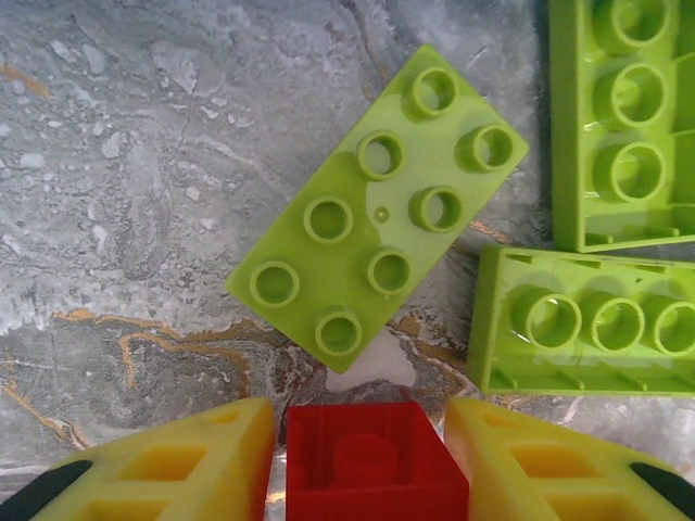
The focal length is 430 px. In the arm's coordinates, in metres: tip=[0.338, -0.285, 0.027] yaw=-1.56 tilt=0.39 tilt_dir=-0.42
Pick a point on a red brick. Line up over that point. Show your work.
Red brick: pixel (374, 467)
Going straight down, the gripper lands at: (358, 421)
Offset right in the picture: about 0.001 m
Offset up in the picture: about -0.003 m
Picture right, in the arm's axes = (cos(yaw), sin(yaw)) = (cos(-1.56), sin(-1.56)) = (0.011, -1.000)
Picture up, in the arm's axes = (-sin(yaw), cos(yaw)) = (1.000, 0.011)
Move = offset right * picture right + offset up * picture up = 0.001 * (0.011, -1.000) + (-0.003) * (1.000, 0.011) = (-0.003, -0.001) m
Target = tip + move = (0.338, -0.285) + (-0.003, -0.001) = (0.335, -0.286) m
Distance to move = sqrt((-0.003)^2 + (-0.001)^2) = 0.003 m
Lined up to begin with (within 0.02 m)? 0.003 < 0.02, so yes
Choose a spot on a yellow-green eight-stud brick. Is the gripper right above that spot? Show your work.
Yellow-green eight-stud brick: pixel (380, 255)
Going straight down, the gripper lands at: (358, 421)
Offset right in the picture: about 0.004 m
Offset up in the picture: about 0.037 m
Picture right, in the arm's axes = (cos(yaw), sin(yaw)) = (cos(-1.56), sin(-1.56)) = (0.011, -1.000)
Picture up, in the arm's axes = (-sin(yaw), cos(yaw)) = (1.000, 0.011)
Move = offset right * picture right + offset up * picture up = 0.004 * (0.011, -1.000) + 0.037 * (1.000, 0.011) = (0.037, -0.004) m
Target = tip + move = (0.338, -0.285) + (0.037, -0.004) = (0.375, -0.289) m
Distance to move = sqrt(0.037^2 + (-0.004)^2) = 0.037 m
Lined up (within 0.02 m)? 0.037 >= 0.02, so no
